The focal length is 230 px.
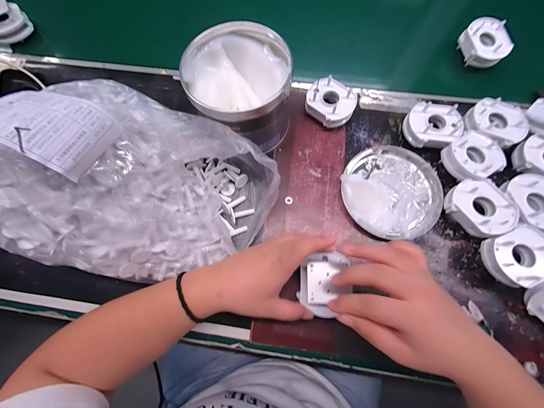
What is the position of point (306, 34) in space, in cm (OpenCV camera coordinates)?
(10.5, -51.4, 70.5)

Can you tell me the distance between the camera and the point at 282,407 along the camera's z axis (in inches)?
11.01

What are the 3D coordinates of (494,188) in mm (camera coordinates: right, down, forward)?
(274, -20, 286)

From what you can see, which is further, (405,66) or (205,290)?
(405,66)

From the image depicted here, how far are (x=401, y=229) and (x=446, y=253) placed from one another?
0.06m

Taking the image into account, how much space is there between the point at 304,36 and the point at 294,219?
0.67 meters

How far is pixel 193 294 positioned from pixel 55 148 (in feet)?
0.58

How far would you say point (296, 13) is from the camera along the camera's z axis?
0.65 metres

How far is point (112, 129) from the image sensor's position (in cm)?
23.3

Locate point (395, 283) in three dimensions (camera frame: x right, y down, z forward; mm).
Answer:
(99, 63, 186)

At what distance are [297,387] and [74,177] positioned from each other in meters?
0.39

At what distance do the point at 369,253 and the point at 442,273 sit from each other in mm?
159

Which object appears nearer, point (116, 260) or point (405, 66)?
point (116, 260)

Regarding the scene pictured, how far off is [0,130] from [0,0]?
42.2 centimetres

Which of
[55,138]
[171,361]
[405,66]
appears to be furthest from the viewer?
[405,66]

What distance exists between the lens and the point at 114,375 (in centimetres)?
23.4

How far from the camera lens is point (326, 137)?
13.68 inches

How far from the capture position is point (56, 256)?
0.796 ft

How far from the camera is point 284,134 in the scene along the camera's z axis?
0.35m

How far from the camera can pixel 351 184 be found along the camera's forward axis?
303 millimetres

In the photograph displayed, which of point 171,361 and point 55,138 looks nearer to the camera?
point 55,138

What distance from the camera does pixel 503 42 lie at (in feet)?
1.16

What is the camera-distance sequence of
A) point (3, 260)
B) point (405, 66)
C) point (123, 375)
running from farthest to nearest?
point (405, 66), point (3, 260), point (123, 375)
